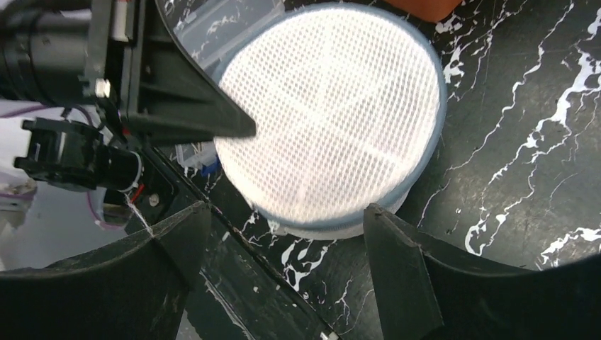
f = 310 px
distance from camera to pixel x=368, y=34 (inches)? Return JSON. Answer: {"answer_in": 8.2}
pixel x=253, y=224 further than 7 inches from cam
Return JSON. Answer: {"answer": true}
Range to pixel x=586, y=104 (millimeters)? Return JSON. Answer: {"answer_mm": 247}
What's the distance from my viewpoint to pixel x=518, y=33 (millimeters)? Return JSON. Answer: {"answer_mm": 281}
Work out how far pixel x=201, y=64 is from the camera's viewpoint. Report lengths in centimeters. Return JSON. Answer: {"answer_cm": 47.5}
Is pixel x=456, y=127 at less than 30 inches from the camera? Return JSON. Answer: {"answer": true}
